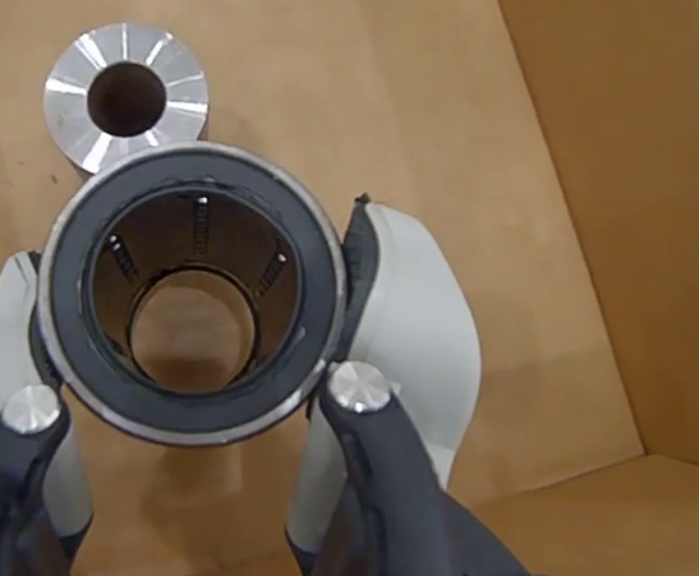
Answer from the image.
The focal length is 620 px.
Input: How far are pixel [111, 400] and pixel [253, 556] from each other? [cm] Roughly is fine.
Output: About 10 centimeters.
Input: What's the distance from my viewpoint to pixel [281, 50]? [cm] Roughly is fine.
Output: I'd estimate 19 centimeters.
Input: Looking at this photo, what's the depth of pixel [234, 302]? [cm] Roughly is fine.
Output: Its depth is about 18 centimeters.
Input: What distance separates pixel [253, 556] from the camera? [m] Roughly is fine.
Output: Close to 0.17 meters.
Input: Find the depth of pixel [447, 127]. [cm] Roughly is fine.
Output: Somewhere near 19 centimeters.
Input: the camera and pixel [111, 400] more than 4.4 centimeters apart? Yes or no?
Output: yes
